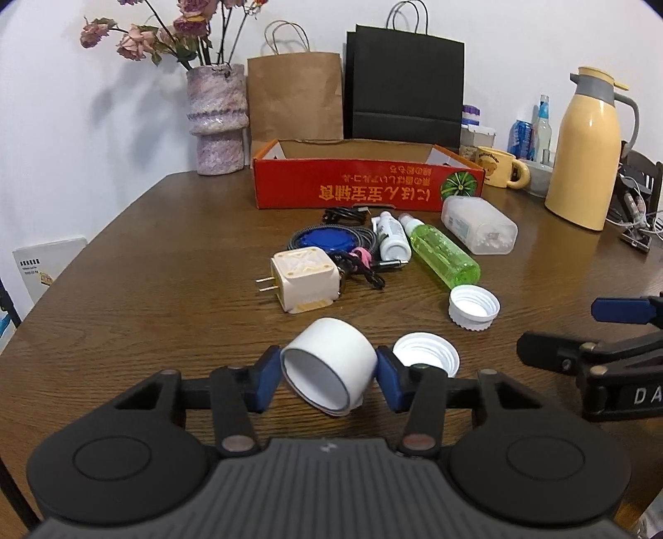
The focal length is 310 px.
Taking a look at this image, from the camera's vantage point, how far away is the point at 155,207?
1.461 ft

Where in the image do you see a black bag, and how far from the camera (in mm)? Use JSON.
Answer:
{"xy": [403, 82], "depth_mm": 544}

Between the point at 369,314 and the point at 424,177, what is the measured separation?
25.3 centimetres

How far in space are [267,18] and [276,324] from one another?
0.70m

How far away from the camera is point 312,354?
12.9 cm

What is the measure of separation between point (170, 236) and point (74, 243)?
2.319ft

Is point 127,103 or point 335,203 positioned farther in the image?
point 127,103

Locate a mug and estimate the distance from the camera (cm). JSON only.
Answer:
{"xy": [499, 165], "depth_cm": 57.3}

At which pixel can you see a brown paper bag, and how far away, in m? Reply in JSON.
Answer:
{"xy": [294, 98], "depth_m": 0.580}

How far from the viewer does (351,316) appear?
228 mm

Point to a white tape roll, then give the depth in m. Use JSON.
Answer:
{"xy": [330, 366], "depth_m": 0.125}

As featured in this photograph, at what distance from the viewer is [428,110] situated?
0.58 metres

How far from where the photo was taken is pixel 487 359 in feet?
0.62

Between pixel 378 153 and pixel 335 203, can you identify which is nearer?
pixel 335 203

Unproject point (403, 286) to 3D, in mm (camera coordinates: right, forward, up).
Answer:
(64, 262, -8)

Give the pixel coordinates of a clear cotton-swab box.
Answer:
[478,224]

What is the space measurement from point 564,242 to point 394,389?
42.9 cm

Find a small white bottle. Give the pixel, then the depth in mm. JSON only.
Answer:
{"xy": [391, 243], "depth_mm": 274}

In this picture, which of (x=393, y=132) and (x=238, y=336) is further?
(x=393, y=132)

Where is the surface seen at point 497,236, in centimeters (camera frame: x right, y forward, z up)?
(18.8, 30.8, 4.5)

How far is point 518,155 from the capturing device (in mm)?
719

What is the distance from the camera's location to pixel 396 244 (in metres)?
0.27

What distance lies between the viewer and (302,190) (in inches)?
15.83
